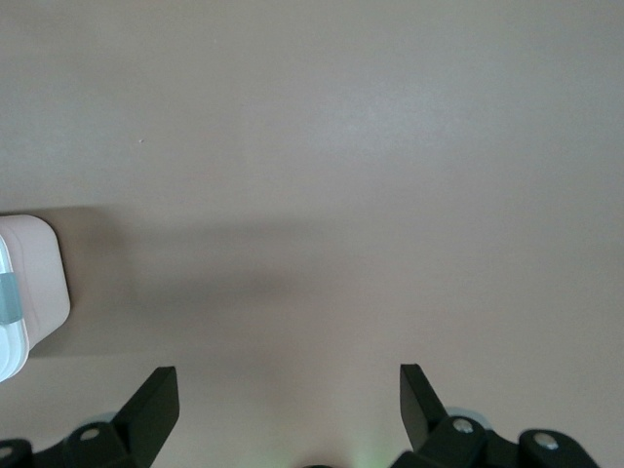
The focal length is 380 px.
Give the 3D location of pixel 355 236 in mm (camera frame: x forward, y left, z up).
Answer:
(601, -65, -1)

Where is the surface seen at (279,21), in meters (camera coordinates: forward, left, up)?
(0.544, 0.051, 0.310)

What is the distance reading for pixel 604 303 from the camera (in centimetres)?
61.0

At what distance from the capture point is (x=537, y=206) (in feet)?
1.915

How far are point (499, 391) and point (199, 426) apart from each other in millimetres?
534

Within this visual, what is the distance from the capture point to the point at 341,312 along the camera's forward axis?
2.055 ft

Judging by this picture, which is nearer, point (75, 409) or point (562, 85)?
point (562, 85)

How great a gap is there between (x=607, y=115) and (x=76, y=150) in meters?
0.812

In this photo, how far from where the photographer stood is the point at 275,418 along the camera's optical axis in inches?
26.32

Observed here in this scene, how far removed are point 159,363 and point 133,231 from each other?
23.4 centimetres

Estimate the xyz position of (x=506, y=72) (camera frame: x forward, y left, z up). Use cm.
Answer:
(54.8, -28.2, 23.9)

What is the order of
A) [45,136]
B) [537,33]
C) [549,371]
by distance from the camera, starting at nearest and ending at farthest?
1. [537,33]
2. [45,136]
3. [549,371]

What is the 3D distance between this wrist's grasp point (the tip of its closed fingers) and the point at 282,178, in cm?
45.1

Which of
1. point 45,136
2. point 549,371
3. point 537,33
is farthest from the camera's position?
point 549,371

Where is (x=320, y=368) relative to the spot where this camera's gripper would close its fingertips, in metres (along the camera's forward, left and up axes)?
(0.483, -0.021, -0.168)

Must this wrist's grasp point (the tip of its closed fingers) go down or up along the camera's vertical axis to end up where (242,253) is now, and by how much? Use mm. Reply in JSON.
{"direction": "up", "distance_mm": 32}

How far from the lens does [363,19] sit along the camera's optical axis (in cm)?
54.0

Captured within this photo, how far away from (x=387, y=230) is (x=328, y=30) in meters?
0.310

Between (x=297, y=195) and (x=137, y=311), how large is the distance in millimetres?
337

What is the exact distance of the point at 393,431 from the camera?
667 millimetres

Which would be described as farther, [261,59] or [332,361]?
[332,361]

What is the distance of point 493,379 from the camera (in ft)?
2.105

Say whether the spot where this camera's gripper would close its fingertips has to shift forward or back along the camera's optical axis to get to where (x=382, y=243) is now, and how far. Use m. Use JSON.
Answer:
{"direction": "forward", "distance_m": 0.439}

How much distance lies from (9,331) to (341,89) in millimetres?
550

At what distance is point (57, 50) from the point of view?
0.560 metres

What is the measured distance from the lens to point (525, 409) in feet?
2.134

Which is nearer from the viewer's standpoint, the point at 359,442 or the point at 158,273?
the point at 158,273
